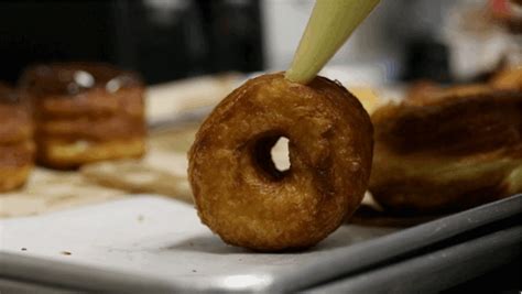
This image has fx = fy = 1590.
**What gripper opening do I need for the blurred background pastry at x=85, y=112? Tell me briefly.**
The span of the blurred background pastry at x=85, y=112 from edge to edge is 8.5 centimetres.

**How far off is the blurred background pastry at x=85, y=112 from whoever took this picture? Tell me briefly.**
Looking through the camera, the blurred background pastry at x=85, y=112 is about 104.6 centimetres away.

